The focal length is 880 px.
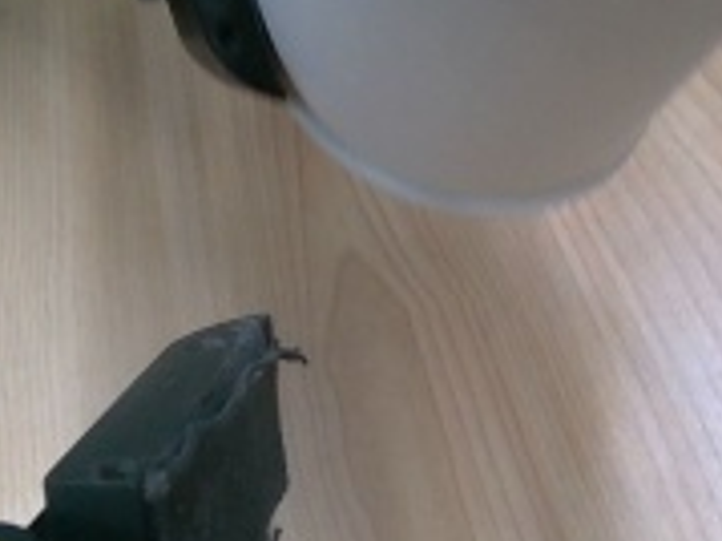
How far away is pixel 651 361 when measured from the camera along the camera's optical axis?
190 mm

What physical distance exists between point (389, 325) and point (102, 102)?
0.433ft

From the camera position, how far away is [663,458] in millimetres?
177

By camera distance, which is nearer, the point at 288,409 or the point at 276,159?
the point at 288,409

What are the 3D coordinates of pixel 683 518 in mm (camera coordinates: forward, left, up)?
(168, -66, -50)

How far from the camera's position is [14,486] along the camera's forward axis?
0.22m

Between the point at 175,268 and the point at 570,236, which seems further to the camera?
the point at 175,268

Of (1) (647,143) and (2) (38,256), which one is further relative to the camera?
(2) (38,256)

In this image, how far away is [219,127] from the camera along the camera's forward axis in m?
0.27

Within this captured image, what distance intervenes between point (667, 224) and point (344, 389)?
0.09 meters

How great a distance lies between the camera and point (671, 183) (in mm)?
217

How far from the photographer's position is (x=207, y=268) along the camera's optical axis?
0.786 ft

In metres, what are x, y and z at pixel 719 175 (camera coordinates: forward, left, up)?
(0.215, -0.091, 0.024)

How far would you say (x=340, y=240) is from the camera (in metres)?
0.23

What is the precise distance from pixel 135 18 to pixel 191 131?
2.48 inches

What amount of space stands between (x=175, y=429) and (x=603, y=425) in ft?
0.43

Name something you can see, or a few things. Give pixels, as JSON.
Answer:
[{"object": "held cup", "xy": [482, 6]}]

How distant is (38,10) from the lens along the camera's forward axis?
32.8cm
